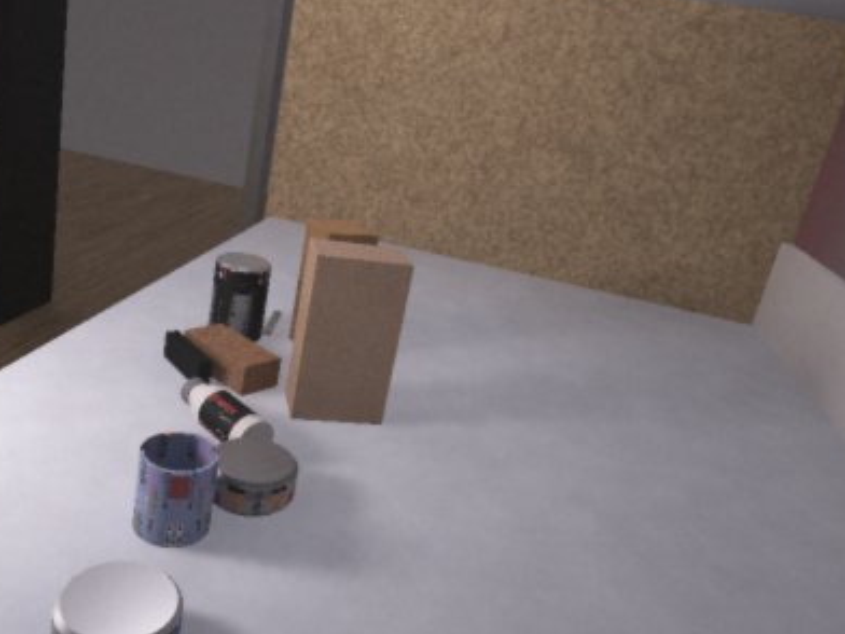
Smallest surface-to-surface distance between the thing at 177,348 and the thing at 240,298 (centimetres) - 7.1 cm
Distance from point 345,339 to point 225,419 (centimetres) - 16.0 cm
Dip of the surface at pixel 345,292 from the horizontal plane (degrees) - 90 degrees
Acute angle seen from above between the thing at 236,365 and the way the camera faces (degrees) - 56 degrees
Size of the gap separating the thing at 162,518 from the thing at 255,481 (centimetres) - 1.1 cm
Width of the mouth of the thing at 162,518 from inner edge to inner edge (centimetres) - 5.7 cm
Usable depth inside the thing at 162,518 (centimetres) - 6.5 cm
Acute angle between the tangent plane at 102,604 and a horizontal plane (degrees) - 0 degrees
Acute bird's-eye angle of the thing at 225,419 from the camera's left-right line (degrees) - 43 degrees
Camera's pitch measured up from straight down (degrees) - 71 degrees
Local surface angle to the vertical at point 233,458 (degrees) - 90 degrees
